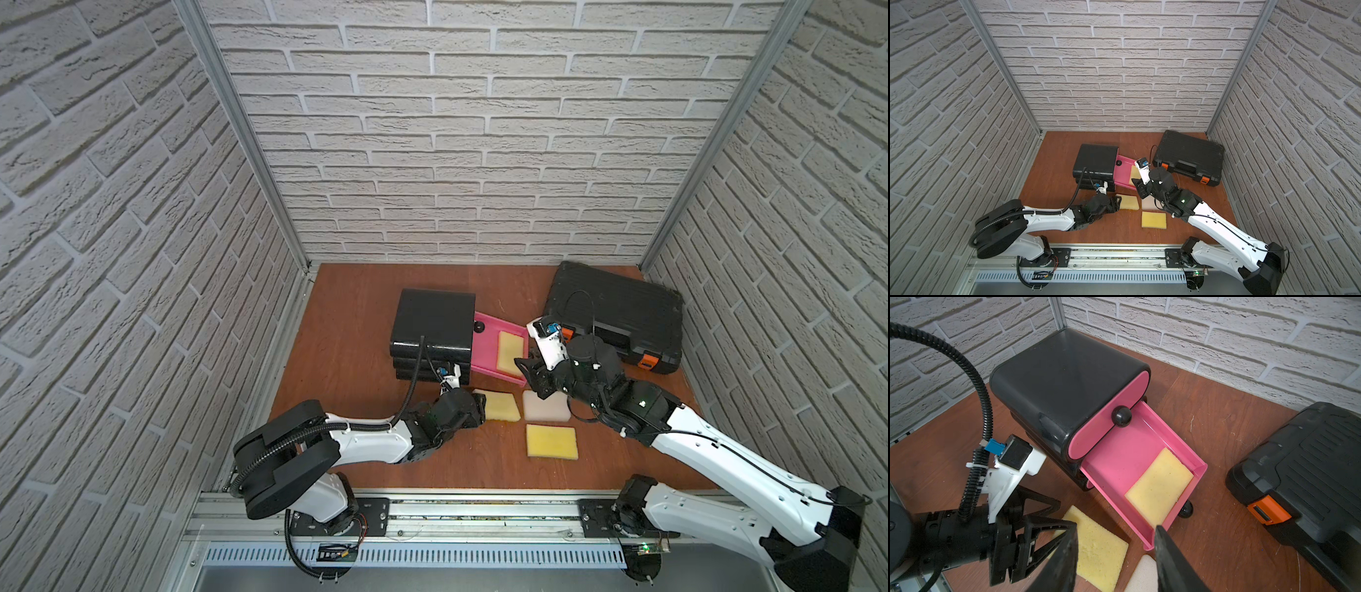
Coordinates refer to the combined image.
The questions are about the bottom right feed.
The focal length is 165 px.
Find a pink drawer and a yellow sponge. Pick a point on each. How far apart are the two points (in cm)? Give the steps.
Pink drawer: pixel (1123, 455), depth ≈ 31.2 cm
Yellow sponge: pixel (1162, 484), depth ≈ 28.8 cm
Gap in the image plane ≈ 7.8 cm
Depth gap = 31.2 − 28.8 = 2.4 cm
Straight-line distance = √(gap in the image plane² + depth gap²) = √(7.8² + 2.4²) = 8.2 cm
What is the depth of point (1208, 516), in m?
0.31
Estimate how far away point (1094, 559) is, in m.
0.27
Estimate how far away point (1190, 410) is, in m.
0.45
